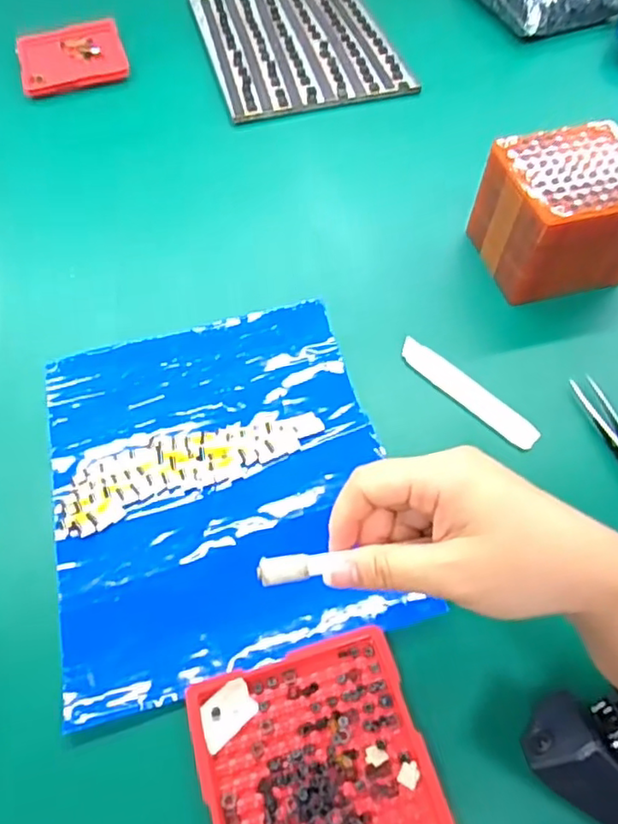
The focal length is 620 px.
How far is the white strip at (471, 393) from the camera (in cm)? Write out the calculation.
Edges: (403, 344), (535, 444)
Physical size ≈ 10.7 cm
Size in pixels = √((535 − 403)² + (444 − 344)²) = 166 px
Depth = focal length × physical size / size in pixels = 620 × 10.7 / 166 = 40.0 cm
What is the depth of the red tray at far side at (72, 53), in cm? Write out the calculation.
Edges: (19, 69), (124, 47)
Physical size ≈ 10.7 cm
Size in pixels = √((124 − 19)² + (69 − 47)²) = 107 px
Depth = focal length × physical size / size in pixels = 620 × 10.7 / 107 = 62.0 cm
